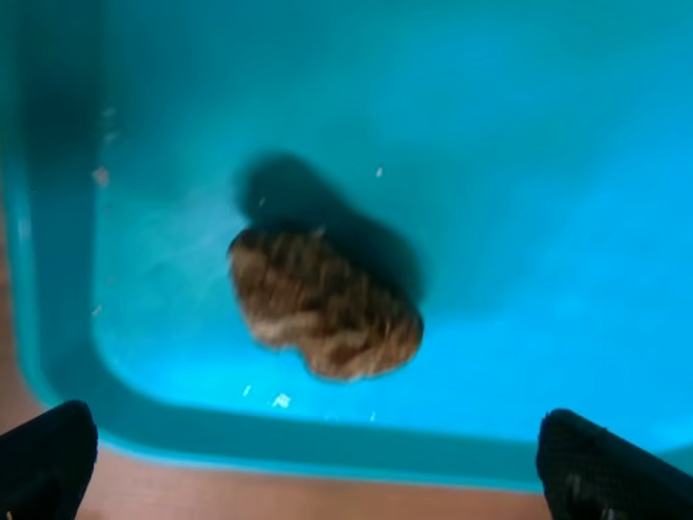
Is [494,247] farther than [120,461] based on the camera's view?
No

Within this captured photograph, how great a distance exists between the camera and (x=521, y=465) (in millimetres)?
210

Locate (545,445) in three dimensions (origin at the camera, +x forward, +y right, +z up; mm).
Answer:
(97, 40, -37)

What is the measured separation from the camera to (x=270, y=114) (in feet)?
0.358

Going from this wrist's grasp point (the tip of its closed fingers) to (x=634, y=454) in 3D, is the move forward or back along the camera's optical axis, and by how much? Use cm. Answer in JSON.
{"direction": "back", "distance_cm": 2.0}

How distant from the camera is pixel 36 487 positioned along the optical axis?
7.4 centimetres

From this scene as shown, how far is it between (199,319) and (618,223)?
129mm

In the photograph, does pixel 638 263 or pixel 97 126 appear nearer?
pixel 97 126

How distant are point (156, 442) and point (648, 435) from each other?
0.212 meters

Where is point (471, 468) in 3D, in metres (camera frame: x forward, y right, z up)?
(0.201, 0.053, -0.088)

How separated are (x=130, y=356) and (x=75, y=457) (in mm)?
69

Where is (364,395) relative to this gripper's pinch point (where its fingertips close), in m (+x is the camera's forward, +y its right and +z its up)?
(0.083, 0.013, -0.017)

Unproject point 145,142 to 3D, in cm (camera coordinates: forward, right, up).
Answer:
(10.9, -4.8, 2.8)

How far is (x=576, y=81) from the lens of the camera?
0.374ft

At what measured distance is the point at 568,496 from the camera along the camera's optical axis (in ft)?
0.287

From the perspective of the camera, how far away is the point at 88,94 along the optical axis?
0.324ft

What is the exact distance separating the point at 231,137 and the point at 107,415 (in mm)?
104

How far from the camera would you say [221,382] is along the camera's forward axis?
164mm

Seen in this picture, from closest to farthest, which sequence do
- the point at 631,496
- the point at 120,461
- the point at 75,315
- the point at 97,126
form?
the point at 631,496
the point at 97,126
the point at 75,315
the point at 120,461

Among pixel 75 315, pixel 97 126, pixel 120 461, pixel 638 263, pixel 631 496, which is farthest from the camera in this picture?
pixel 120 461

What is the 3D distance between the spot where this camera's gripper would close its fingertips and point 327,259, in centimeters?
4.0

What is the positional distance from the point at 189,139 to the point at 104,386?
0.092 metres

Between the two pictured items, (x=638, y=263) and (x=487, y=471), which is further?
(x=487, y=471)

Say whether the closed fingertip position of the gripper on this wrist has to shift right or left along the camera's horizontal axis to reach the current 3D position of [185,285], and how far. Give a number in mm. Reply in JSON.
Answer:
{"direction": "left", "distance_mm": 41}

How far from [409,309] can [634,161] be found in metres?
0.072

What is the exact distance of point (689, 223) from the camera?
14.5 cm

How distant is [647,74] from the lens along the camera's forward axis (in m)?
0.115
